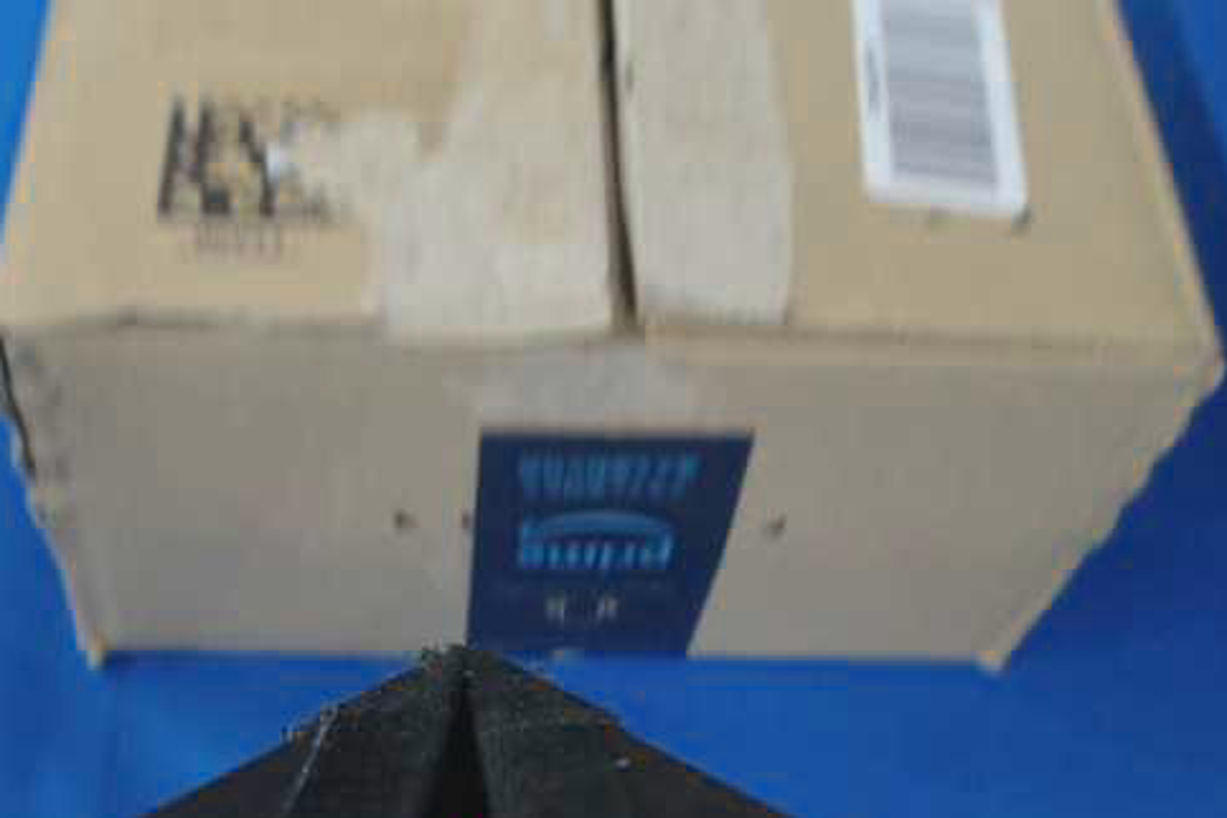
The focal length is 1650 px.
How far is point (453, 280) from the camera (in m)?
0.264
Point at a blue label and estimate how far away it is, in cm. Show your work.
Location: (603, 532)
Endpoints: (477, 542), (723, 546)
Apparent size = √((723 − 477)² + (546 − 542)²) = 246 px
Real size ≈ 4.7 cm
Depth = focal length × real size / apparent size = 1650 × 4.7 / 246 = 31.5 cm
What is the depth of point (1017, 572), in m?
0.326
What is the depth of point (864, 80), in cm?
29.2
